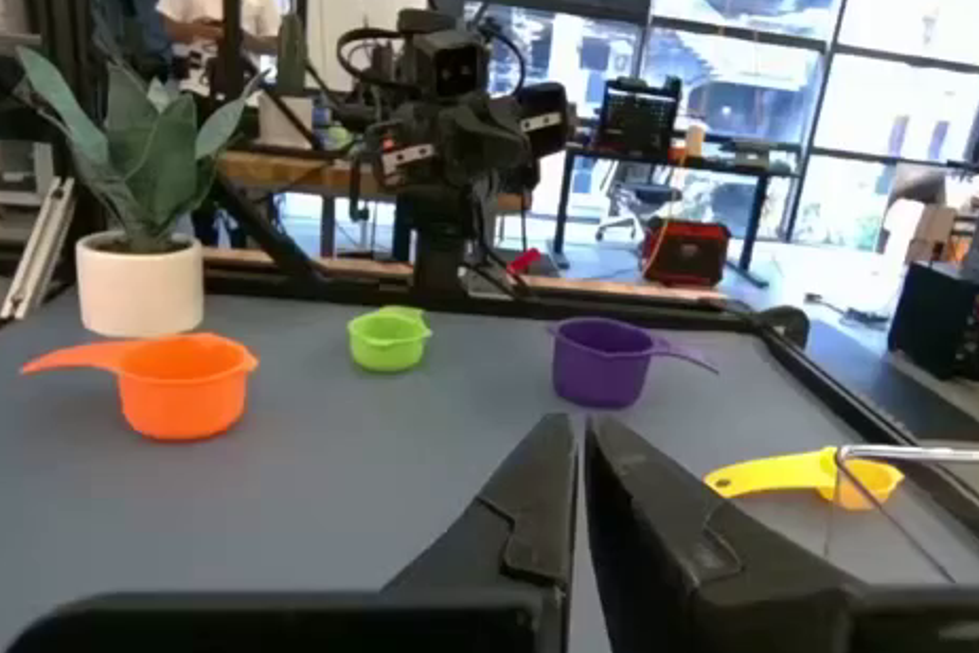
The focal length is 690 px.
If a photographer sorted just the green cup @ (x=388, y=333) and the small orange plastic measuring cup @ (x=162, y=389) into near and far layers, would the small orange plastic measuring cup @ (x=162, y=389) go in the background or the foreground? Answer: The foreground
Suppose two copies of the small orange plastic measuring cup @ (x=162, y=389) slid sideways at the same speed in opposite directions. Which way, left or right, is the one that exits the photo last going? Answer: Right
By the rule that equal-sized things look smaller with distance, which of two equal-sized objects at these positions would seem largest, the small orange plastic measuring cup @ (x=162, y=389) or the green cup @ (x=388, y=333)? Answer: The small orange plastic measuring cup
To put the small orange plastic measuring cup @ (x=162, y=389) dead centre, is aiming the camera a bit more to the left the correct fix? Answer: Yes
Would pushing the green cup @ (x=388, y=333) toward the purple cup @ (x=596, y=361) send it rightward in this image? Answer: Yes
If someone said the green cup @ (x=388, y=333) is to the right of the purple cup @ (x=596, y=361) in this photo, would they be wrong? Answer: Yes
